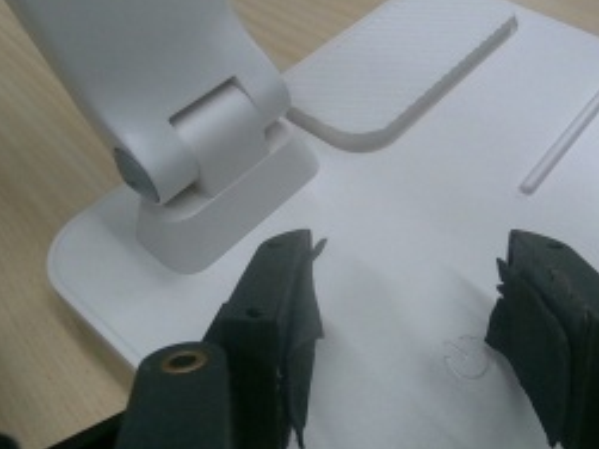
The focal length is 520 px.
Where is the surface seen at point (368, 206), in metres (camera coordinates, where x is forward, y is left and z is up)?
(0.129, -0.018, 0.004)

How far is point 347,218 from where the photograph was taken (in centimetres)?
12.8

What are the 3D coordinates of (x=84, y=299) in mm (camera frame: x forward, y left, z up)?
(121, 47, -17)

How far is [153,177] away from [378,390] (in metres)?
0.061

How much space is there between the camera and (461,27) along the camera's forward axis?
16.8 cm

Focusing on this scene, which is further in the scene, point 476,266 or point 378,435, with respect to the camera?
point 476,266

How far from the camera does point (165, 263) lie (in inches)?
4.89

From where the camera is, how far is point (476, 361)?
10.2 centimetres

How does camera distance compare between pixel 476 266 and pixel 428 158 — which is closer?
pixel 476 266

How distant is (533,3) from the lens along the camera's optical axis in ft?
0.693

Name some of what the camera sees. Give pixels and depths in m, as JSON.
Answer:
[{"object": "hinge", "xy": [196, 151], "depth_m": 0.111}]

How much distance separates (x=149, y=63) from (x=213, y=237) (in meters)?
0.039

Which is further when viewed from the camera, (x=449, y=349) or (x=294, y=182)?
(x=294, y=182)

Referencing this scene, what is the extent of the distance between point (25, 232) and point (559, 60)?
6.77 inches

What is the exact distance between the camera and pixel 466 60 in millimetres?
158

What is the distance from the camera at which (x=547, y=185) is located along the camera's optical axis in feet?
0.423

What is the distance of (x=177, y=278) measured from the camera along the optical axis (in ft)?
0.400
